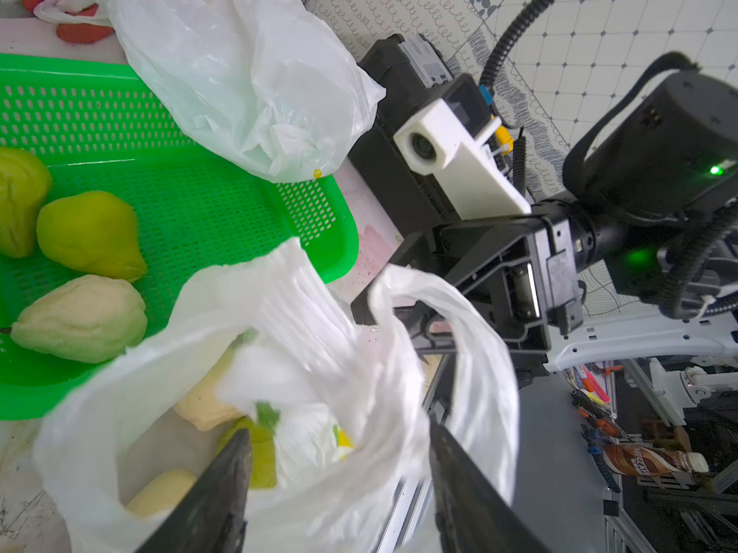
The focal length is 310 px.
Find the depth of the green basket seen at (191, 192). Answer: Depth: 37.6 centimeters.
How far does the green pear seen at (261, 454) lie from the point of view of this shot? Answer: Roughly 26.8 centimeters.
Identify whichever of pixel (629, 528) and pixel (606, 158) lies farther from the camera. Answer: Pixel (629, 528), it's more distant.
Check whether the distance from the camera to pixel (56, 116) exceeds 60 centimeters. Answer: No
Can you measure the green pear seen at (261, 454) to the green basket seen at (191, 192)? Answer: Estimated: 30.0 centimeters.
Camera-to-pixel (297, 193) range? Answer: Maybe 43.4 centimeters.
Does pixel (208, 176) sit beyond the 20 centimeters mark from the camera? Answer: Yes
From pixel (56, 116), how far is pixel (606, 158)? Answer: My estimate is 44.9 centimeters.
